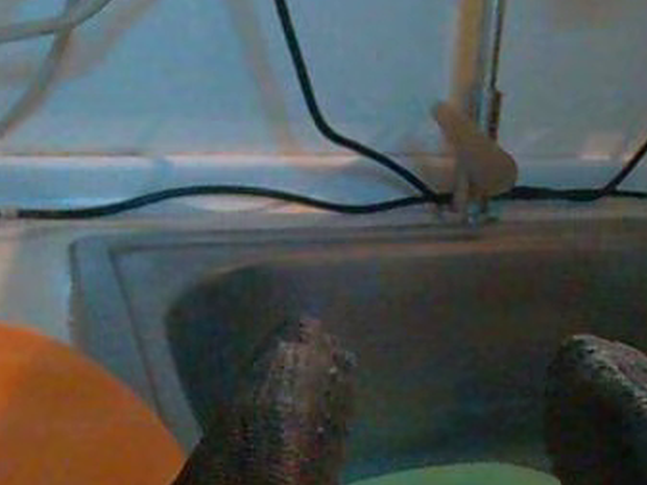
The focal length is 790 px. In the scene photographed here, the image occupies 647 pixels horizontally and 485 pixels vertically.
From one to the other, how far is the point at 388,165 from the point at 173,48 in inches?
6.12

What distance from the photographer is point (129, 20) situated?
489 millimetres

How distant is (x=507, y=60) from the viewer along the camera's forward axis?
1.895 ft

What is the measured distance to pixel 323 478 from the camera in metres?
0.073

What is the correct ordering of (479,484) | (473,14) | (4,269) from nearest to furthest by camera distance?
1. (4,269)
2. (479,484)
3. (473,14)

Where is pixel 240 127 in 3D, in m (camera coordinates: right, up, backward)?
(-0.053, 0.075, -0.528)

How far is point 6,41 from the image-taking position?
469 mm

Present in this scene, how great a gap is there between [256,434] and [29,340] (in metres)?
0.202

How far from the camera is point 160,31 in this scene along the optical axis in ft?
1.630

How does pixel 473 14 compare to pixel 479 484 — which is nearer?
pixel 479 484

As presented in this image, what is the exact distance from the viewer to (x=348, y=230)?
491 millimetres

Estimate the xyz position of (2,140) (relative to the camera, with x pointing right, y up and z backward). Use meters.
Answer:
(-0.190, 0.059, -0.484)

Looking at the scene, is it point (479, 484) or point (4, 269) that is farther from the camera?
point (479, 484)

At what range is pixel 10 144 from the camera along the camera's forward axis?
48.5cm

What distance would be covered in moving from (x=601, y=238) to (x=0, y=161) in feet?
1.270

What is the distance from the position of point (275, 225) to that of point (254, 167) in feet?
0.171

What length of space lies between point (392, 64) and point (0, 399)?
1.269 feet

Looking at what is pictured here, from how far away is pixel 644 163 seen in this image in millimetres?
635

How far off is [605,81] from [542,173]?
0.088m

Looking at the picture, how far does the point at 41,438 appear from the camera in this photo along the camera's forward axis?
0.690 feet

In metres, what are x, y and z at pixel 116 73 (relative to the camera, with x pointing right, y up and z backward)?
(-0.126, 0.102, -0.495)

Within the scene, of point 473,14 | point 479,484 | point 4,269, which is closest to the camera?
point 4,269

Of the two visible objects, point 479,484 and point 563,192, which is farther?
point 563,192
